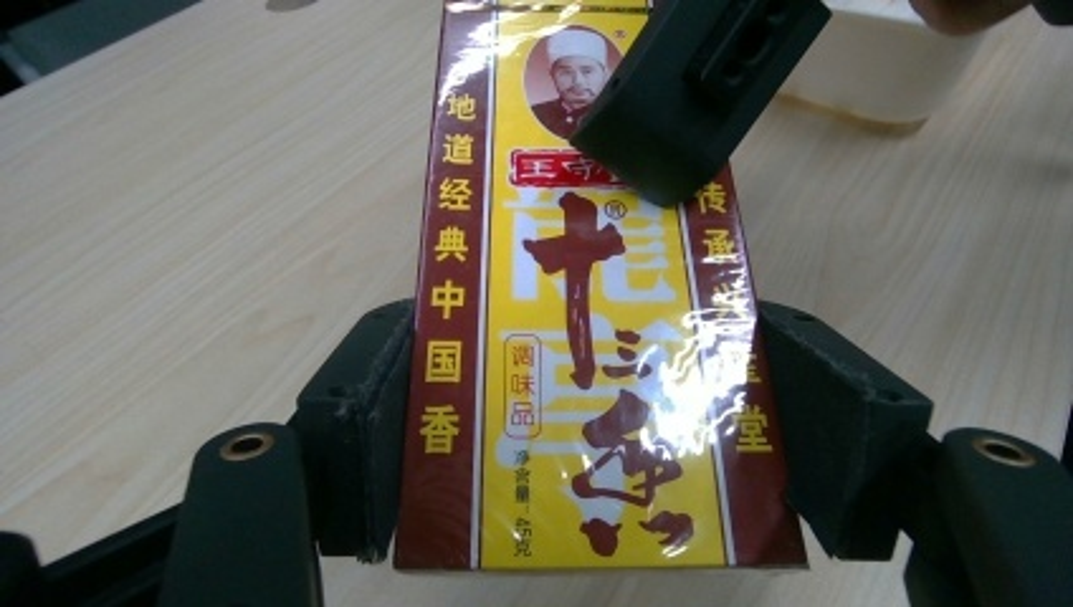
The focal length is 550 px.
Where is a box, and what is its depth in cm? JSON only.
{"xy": [593, 461], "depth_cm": 7.4}
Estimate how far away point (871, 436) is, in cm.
6.4
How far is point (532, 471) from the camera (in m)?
0.07
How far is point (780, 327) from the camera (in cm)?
8.0
